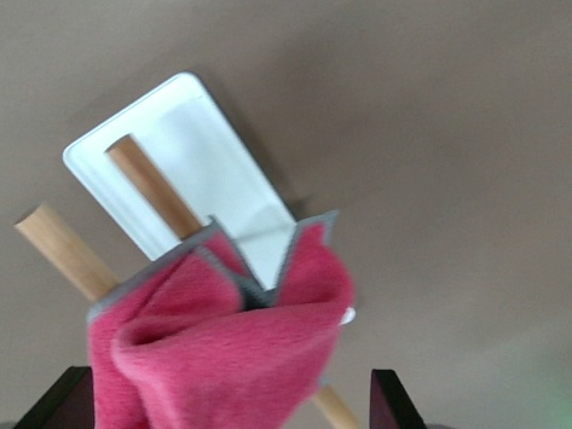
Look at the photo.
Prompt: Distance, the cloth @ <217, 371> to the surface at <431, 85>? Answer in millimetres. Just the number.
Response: 232

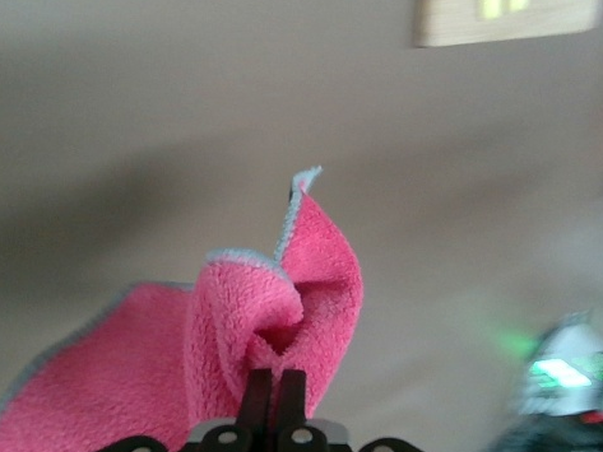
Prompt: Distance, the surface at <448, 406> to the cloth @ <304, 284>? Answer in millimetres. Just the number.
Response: 819

